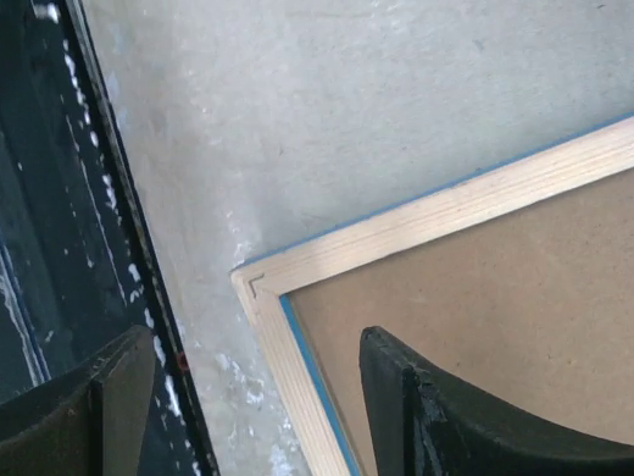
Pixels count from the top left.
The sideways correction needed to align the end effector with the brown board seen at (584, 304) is 11.3cm right.
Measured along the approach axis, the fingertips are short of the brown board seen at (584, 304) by 2.6cm.
